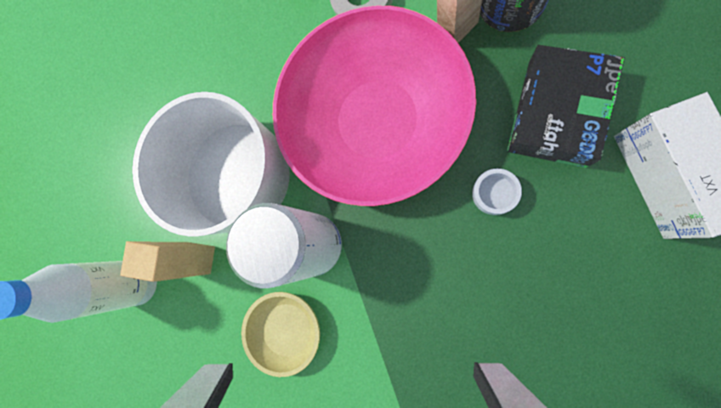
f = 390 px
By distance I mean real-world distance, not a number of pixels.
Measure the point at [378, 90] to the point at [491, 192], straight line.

About 158 mm

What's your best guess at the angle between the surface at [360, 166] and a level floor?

About 30 deg

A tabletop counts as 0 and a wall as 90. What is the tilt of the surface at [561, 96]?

About 0 deg

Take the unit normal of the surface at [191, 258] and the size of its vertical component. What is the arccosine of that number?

About 90 deg

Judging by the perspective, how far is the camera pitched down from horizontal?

About 77 deg

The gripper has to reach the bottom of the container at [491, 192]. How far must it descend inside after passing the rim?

About 16 mm

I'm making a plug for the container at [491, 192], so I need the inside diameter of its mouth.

About 34 mm

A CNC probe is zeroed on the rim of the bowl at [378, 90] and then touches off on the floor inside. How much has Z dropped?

About 48 mm

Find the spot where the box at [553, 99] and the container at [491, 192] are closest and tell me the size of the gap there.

About 22 mm

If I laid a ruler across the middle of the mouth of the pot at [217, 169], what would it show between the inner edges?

About 129 mm

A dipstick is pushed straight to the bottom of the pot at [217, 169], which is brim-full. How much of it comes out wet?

About 72 mm

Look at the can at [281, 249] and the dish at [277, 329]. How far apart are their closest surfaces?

About 20 mm

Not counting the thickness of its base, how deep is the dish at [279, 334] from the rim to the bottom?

About 18 mm

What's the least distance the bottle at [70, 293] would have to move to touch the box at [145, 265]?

About 36 mm

